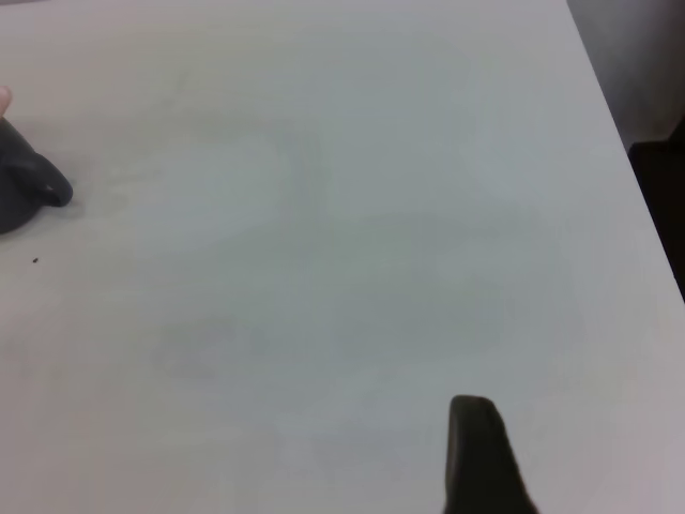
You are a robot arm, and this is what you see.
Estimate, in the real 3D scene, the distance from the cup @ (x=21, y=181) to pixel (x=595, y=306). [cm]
48.1
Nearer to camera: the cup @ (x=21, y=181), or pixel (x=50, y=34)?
cup @ (x=21, y=181)
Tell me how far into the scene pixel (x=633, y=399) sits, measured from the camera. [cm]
47.9
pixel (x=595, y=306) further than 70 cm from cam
no
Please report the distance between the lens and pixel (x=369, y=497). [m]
0.450
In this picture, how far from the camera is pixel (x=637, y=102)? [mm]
1263
